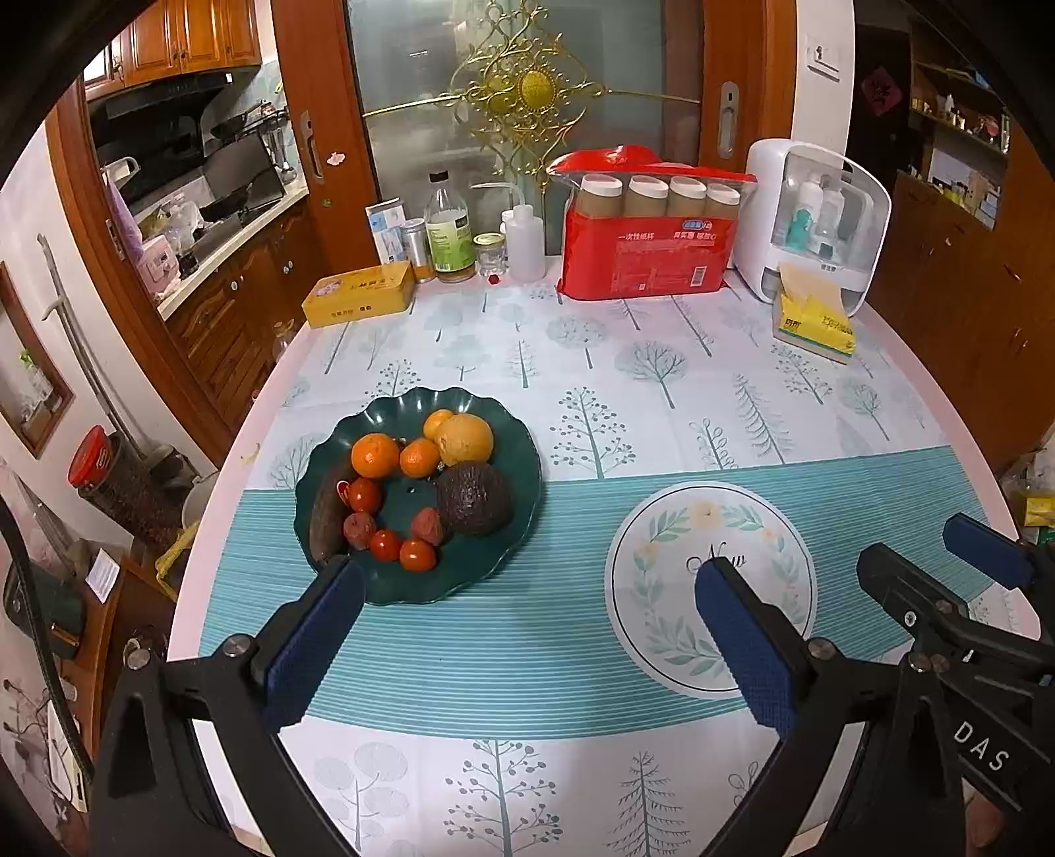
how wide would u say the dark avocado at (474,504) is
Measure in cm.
The dark avocado at (474,504): about 5.8 centimetres.

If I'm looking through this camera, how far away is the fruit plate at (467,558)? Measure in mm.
About 324 millimetres from the camera.

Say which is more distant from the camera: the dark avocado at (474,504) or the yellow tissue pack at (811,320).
The yellow tissue pack lies farther out.

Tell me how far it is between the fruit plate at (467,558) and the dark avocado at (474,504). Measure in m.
Looks like 0.050 metres.

